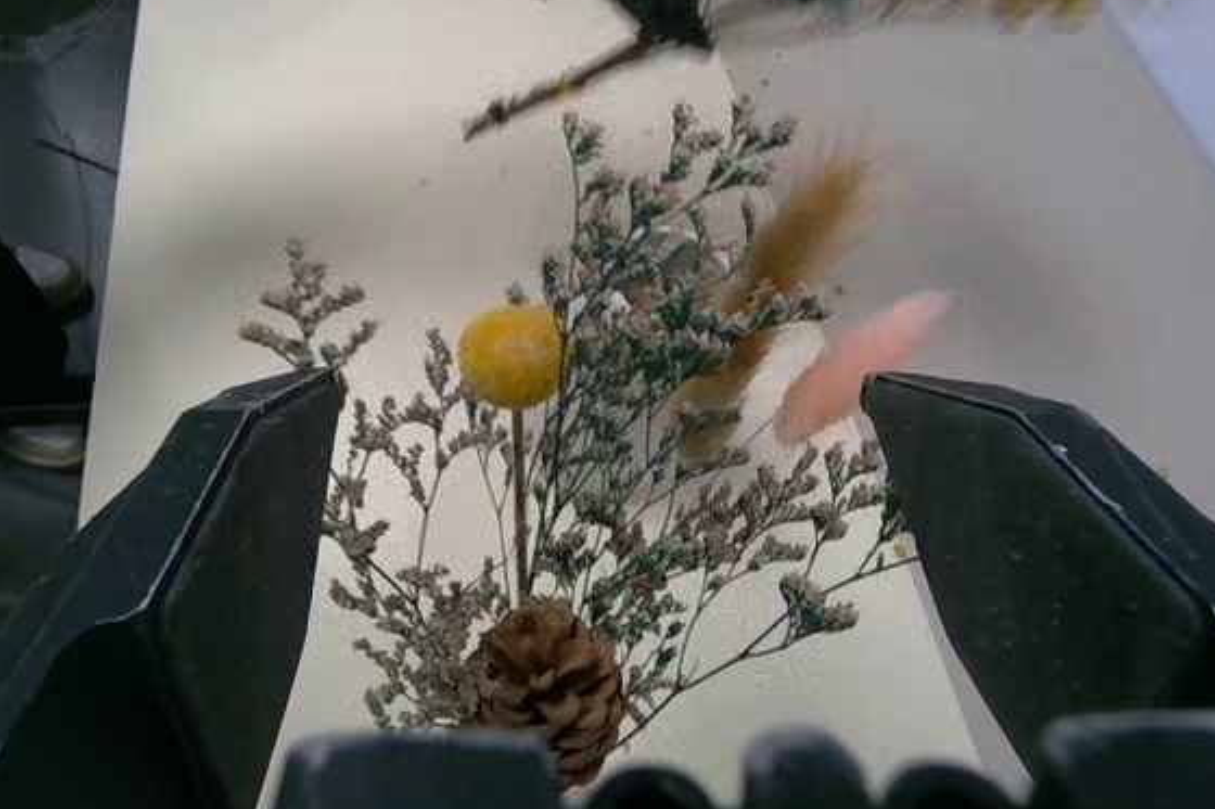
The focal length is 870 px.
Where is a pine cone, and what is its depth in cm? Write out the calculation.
Position in the image: (550, 679)
Endpoints: (485, 637), (617, 735)
Apparent span = √((617 − 485)² + (735 − 637)²) = 164 px
Actual span ≈ 3.9 cm
Distance from the camera = focal length × actual span / apparent span = 870 × 3.9 / 164 = 20.7 cm
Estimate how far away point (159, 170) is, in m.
0.473
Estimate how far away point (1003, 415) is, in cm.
7.9
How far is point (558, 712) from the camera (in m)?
0.193
